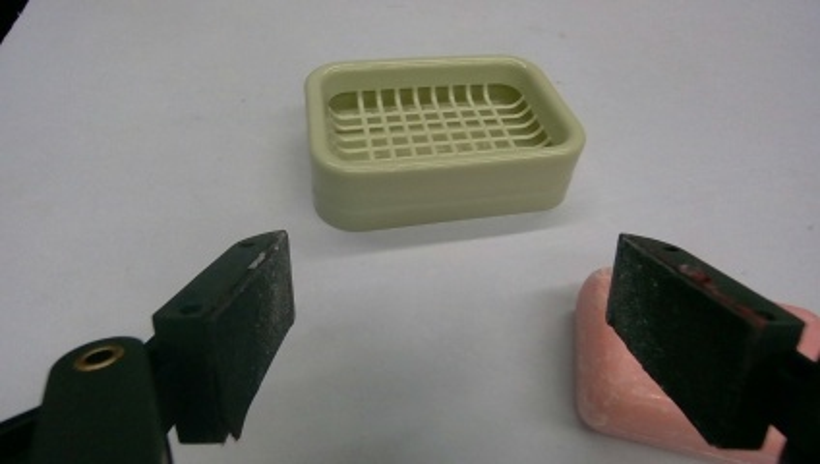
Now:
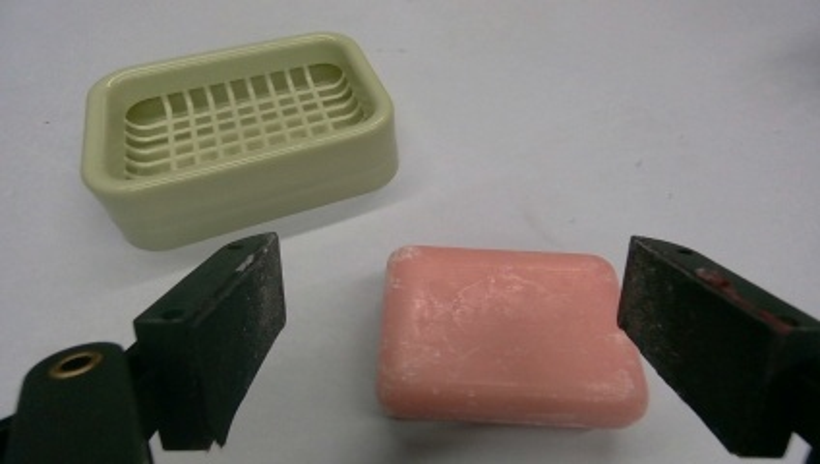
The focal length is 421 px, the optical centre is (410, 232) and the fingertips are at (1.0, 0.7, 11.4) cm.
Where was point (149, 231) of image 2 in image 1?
[347, 211]
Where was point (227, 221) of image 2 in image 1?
[412, 215]
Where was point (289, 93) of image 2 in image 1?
[469, 106]
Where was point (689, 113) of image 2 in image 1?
out of view
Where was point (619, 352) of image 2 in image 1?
out of view
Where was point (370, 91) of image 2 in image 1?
[560, 119]
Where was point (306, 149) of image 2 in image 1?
[497, 162]
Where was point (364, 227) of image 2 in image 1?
[537, 243]
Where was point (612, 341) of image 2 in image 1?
out of view
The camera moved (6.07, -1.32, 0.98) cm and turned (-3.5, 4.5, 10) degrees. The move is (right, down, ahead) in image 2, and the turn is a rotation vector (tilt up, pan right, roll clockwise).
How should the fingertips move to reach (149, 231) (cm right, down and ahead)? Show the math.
Same point in image 1: (347, 211)
Lens distortion: small
Corrected for the turn = (347, 211) rotated by (3.5, -4.5, -10) degrees = (308, 199)
Shift in x = 308 - 149 = 159 px
Pixels from centre = 308 - 410 = -102 px
Depth = (focal length · move right - pixels from centre · move ahead) / shift = (421 · 6.07 - (-102) · 0.98) / 159 = (2555.47 - (-99.96)) / 159 = 2655.43 / 159 = 16.7 cm
Right of the camera = (x - centre x) · depth / focal length = (149 - 410) · 16.7 / 421 = -10.4 cm
Down from the camera = (y - centre y) · depth / focal length = (231 - 232) · 16.7 / 421 = 0.0 cm
Offset = (right, down, depth) - fingertips = (-10.4, 0.0, 16.7) - (1.0, 0.7, 11.4) = (-11.4, -0.7, 5.3) cm
Would the fingertips close on that exact spot? no
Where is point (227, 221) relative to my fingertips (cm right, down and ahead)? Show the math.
Same point in image 1: (412, 215)
Lens distortion: small
Corrected for the turn = (412, 215) rotated by (3.5, -4.5, -10) degrees = (374, 192)
Shift in x = 374 - 227 = 147 px
Pixels from centre = 374 - 410 = -36 px
Depth = (focal length · move right - pixels from centre · move ahead) / shift = (421 · 6.07 - (-36) · 0.98) / 147 = (2555.47 - (-35.28)) / 147 = 2590.75 / 147 = 17.6 cm
Right of the camera = (x - centre x) · depth / focal length = (227 - 410) · 17.6 / 421 = -7.7 cm
Down from the camera = (y - centre y) · depth / focal length = (221 - 232) · 17.6 / 421 = -0.5 cm
Offset = (right, down, depth) - fingertips = (-7.7, -0.5, 17.6) - (1.0, 0.7, 11.4) = (-8.7, -1.2, 6.2) cm
Would the fingertips close on that exact spot? no
